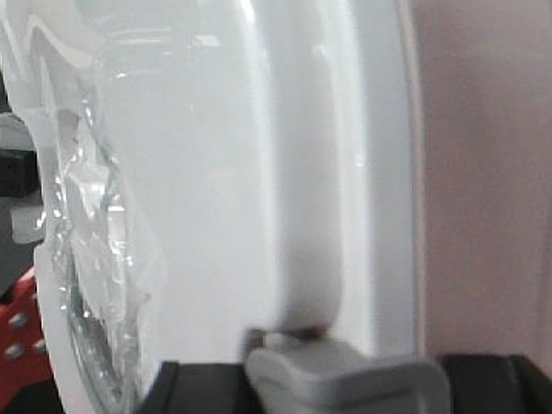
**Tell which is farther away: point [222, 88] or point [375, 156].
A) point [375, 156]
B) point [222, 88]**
B) point [222, 88]

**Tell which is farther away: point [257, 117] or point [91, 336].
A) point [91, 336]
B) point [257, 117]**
A) point [91, 336]

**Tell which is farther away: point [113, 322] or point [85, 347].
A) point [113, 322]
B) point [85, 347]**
B) point [85, 347]

